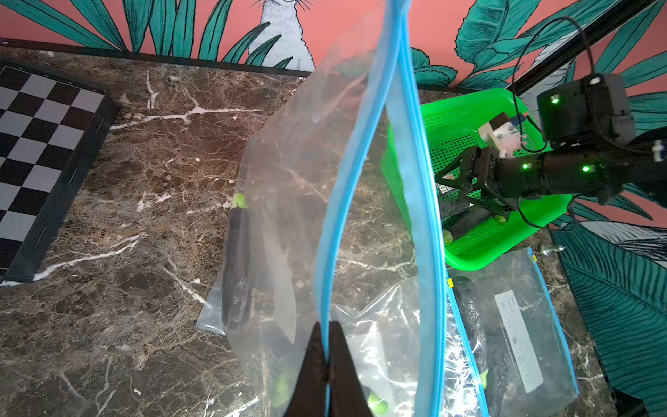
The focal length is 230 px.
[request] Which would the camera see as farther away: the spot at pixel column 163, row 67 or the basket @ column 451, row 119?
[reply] The basket @ column 451, row 119
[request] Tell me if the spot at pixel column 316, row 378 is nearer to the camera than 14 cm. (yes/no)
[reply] Yes
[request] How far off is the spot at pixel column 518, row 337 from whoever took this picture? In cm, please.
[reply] 40.2 cm
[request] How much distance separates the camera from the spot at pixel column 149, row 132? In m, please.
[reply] 0.361 m
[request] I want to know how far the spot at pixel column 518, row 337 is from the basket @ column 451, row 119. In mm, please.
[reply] 394 mm
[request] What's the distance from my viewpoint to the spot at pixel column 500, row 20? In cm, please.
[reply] 48.9 cm
